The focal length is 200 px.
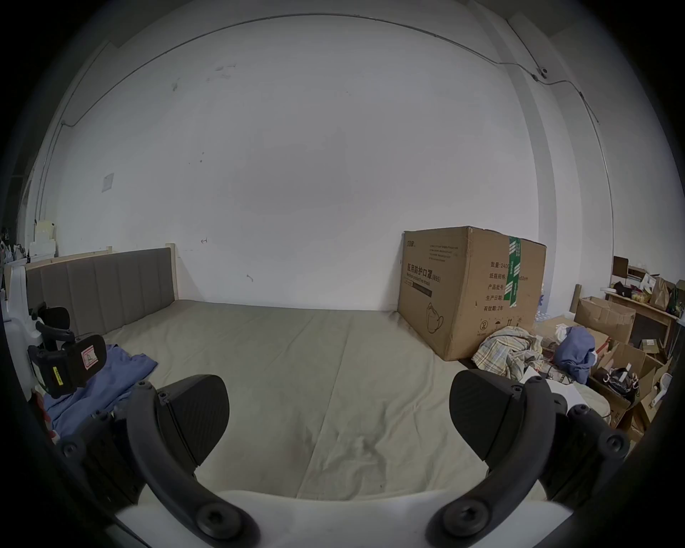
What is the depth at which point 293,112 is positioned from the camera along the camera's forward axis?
98.2 cm

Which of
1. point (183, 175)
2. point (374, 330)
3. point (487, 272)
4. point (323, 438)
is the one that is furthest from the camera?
point (183, 175)

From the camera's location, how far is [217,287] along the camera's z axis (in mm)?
1138

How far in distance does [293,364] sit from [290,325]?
0.325 m

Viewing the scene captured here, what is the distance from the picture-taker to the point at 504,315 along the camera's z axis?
63.3 cm

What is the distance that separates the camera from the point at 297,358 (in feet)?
2.105

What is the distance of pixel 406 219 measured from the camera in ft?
3.756

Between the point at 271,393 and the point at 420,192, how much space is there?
4.056 ft

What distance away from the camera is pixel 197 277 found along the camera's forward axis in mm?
1116

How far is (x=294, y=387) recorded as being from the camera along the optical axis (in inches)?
19.44

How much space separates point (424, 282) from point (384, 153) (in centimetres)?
79.1

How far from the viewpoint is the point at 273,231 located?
3.648 ft

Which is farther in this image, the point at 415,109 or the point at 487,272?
the point at 415,109

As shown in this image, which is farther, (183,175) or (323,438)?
(183,175)

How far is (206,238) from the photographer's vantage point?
108.2 centimetres

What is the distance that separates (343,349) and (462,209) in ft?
3.711

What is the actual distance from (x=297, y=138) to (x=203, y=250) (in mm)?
903

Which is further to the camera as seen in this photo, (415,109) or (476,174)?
(476,174)

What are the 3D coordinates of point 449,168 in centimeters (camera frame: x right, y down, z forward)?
(69.5, -69.3, 108.6)

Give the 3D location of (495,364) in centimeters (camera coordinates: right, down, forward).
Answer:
(50.7, 29.6, 50.5)

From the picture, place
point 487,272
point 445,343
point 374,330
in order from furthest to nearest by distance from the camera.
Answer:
point 374,330 > point 445,343 > point 487,272

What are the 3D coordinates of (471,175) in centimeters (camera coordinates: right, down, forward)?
(88.0, -67.8, 109.7)

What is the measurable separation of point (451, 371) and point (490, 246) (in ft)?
1.487
